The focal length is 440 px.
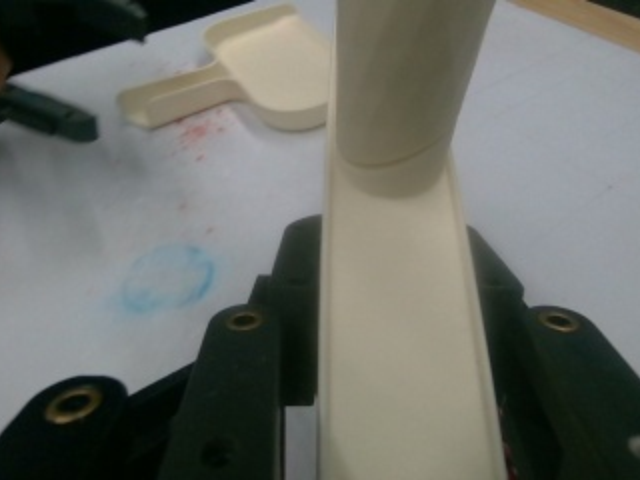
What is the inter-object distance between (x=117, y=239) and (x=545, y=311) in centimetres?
24.3

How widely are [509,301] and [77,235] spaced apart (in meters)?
0.258

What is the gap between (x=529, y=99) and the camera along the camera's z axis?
309 mm

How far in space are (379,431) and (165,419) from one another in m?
0.033

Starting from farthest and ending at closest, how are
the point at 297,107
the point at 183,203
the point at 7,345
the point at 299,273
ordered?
the point at 297,107 > the point at 183,203 > the point at 7,345 > the point at 299,273

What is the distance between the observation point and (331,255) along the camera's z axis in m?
0.085

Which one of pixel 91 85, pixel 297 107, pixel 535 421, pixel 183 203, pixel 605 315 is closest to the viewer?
pixel 535 421

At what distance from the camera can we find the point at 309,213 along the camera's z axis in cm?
25.6

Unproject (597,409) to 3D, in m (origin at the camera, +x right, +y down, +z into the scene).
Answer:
(0.034, 0.021, 0.052)

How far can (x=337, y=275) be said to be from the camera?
82 millimetres

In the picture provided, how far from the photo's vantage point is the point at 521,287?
0.267ft

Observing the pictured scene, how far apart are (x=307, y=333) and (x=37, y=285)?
0.731ft

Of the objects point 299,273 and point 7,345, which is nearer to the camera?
point 299,273

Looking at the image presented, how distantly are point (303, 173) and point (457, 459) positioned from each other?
0.232 meters

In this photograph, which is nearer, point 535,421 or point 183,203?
point 535,421

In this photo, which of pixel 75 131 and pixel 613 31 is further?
pixel 613 31

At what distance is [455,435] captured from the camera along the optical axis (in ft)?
0.211

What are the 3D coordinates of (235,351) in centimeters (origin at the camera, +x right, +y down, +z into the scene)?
(-1.3, 1.7, 6.6)

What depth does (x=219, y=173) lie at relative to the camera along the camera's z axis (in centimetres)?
28.7

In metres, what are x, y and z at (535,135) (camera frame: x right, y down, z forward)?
(0.144, -0.070, 0.283)

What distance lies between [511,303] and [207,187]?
9.14 inches

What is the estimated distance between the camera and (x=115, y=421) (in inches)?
2.27

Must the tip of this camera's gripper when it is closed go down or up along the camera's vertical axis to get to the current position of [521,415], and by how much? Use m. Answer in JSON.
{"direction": "down", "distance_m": 0.021}

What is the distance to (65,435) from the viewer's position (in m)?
0.055

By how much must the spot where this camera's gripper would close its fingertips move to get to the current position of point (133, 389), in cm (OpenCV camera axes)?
(-9.8, 6.0, 8.6)

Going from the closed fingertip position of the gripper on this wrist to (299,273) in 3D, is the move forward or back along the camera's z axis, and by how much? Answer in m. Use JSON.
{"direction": "back", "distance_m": 0.025}

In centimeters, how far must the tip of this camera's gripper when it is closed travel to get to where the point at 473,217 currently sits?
14.9
